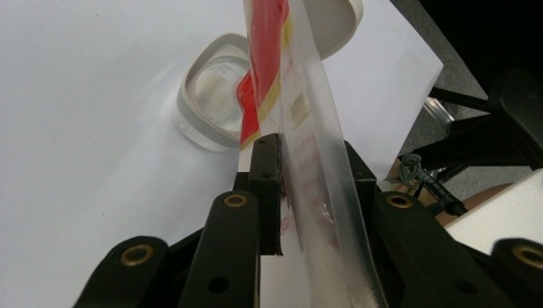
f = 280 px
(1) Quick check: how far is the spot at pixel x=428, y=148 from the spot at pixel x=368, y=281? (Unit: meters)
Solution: 0.588
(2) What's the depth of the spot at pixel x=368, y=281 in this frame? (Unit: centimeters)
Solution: 6.8
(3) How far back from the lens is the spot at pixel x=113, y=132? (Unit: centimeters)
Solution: 26.4
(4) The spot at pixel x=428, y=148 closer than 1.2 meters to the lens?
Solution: Yep
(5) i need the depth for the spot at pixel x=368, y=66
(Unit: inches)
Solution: 15.5
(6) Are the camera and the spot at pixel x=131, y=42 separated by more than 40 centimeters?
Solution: Nope
